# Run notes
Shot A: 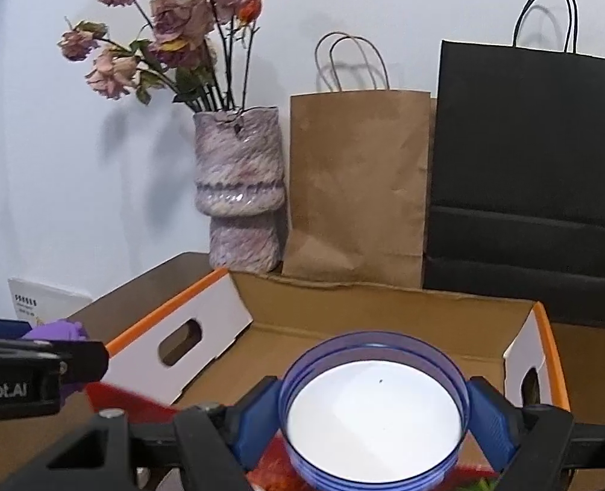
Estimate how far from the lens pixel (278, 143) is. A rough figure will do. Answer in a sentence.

The depth of pixel (278, 143) is 63cm.

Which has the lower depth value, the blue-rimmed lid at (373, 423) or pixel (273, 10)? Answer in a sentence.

Comparing the blue-rimmed lid at (373, 423) and pixel (273, 10), the smaller distance from the camera belongs to the blue-rimmed lid at (373, 423).

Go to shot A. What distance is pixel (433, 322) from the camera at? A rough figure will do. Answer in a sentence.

Seen from the camera, pixel (433, 322) lies at a depth of 41cm.

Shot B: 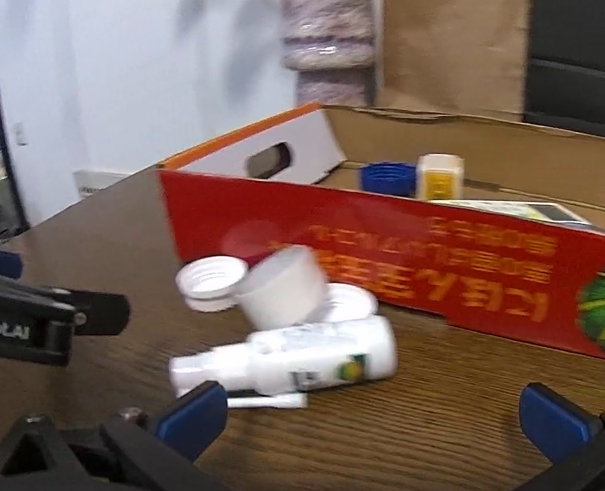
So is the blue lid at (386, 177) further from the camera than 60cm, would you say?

no

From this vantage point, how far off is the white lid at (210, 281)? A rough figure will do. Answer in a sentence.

From where the picture was taken, the white lid at (210, 281) is about 26cm away.

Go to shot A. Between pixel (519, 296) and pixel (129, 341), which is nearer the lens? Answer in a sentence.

Out of pixel (129, 341) and pixel (519, 296), closest to the camera is pixel (129, 341).

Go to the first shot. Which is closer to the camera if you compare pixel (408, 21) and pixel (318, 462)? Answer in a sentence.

Comparing pixel (408, 21) with pixel (318, 462), the nearer to the camera is pixel (318, 462).

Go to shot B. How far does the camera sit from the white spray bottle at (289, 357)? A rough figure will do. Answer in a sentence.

By my estimate, the white spray bottle at (289, 357) is 18cm from the camera.

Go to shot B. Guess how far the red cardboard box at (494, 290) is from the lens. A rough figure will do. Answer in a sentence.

The red cardboard box at (494, 290) sits 20cm from the camera.

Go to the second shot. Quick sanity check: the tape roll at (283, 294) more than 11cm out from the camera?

yes

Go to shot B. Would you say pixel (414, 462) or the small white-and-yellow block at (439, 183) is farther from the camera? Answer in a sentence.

Of pixel (414, 462) and the small white-and-yellow block at (439, 183), the more distant from the viewpoint is the small white-and-yellow block at (439, 183).

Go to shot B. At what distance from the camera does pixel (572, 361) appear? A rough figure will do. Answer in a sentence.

The z-distance from the camera to pixel (572, 361) is 19cm.

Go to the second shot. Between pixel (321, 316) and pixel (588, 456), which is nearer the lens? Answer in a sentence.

Measured from the camera, the closer of pixel (588, 456) and pixel (321, 316) is pixel (588, 456).

